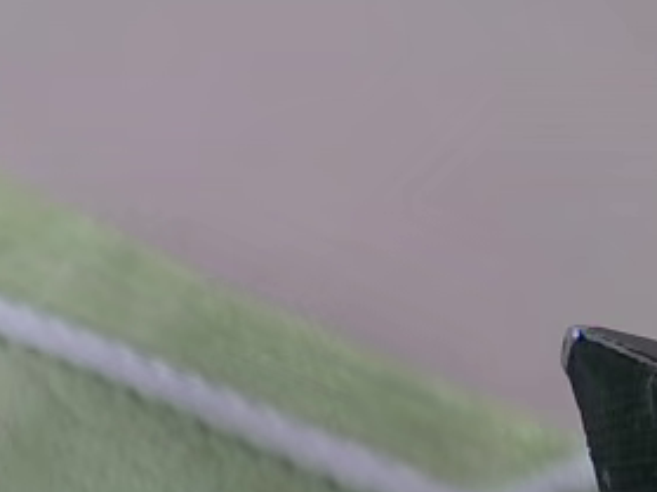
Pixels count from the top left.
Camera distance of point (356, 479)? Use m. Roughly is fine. Its depth is about 0.16 m.
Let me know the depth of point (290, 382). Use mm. Looks like 179 mm.
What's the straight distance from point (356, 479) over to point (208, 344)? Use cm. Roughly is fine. Roughly 4 cm in a straight line.
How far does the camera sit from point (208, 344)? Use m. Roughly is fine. About 0.19 m from the camera.
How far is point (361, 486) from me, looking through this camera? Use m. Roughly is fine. About 0.16 m.
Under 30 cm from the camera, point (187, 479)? Yes.
